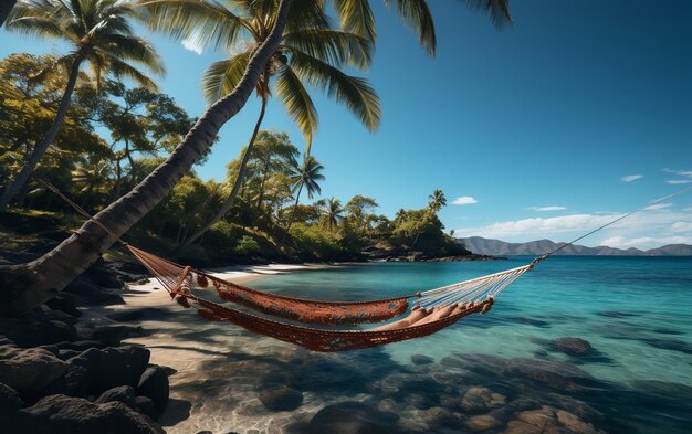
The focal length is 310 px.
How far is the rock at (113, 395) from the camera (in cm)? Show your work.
Endpoints: (96, 400), (135, 405)
Actual size ~ 29.5 cm
Size in pixels = sqrt((135 - 96)**2 + (405 - 400)**2) = 39 px
Distance from the camera = focal length * actual size / size in pixels = 310 * 29.5 / 39 = 234.5 cm
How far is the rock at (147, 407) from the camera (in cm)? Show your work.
Endpoints: (134, 400), (157, 412)
Actual size ~ 20.5 cm
Size in pixels = sqrt((157 - 134)**2 + (412 - 400)**2) = 26 px
Distance from the camera = focal length * actual size / size in pixels = 310 * 20.5 / 26 = 244.4 cm
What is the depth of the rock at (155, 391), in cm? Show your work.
Endpoints: (157, 365), (157, 411)
Actual size ~ 39.1 cm
Size in pixels = 411 - 365 = 46 px
Distance from the camera = focal length * actual size / size in pixels = 310 * 39.1 / 46 = 263.5 cm
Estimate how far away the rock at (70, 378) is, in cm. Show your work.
Endpoints: (46, 389), (86, 388)
Actual size ~ 29.8 cm
Size in pixels = sqrt((86 - 46)**2 + (389 - 388)**2) = 40 px
Distance from the camera = focal length * actual size / size in pixels = 310 * 29.8 / 40 = 230.9 cm
